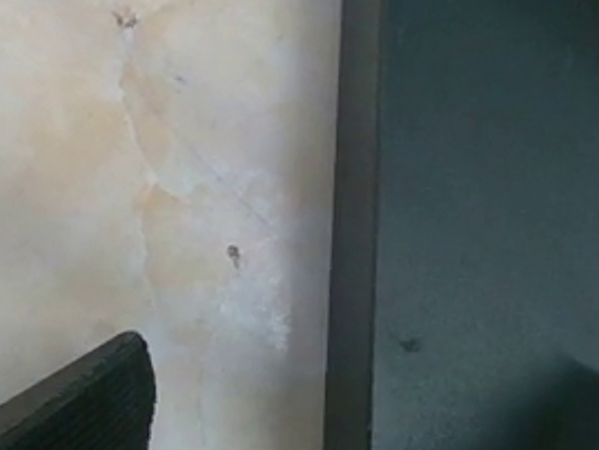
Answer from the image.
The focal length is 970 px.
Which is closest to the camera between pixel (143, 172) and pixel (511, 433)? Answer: pixel (511, 433)
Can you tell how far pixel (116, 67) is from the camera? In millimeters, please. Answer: 178 mm
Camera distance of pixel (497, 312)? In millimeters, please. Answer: 156 mm
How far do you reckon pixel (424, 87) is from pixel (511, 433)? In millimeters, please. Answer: 60 mm
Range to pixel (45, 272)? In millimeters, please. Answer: 164 mm
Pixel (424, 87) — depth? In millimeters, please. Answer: 165 mm
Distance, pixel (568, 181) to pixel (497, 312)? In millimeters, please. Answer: 29 mm
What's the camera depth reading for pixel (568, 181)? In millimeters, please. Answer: 167 mm
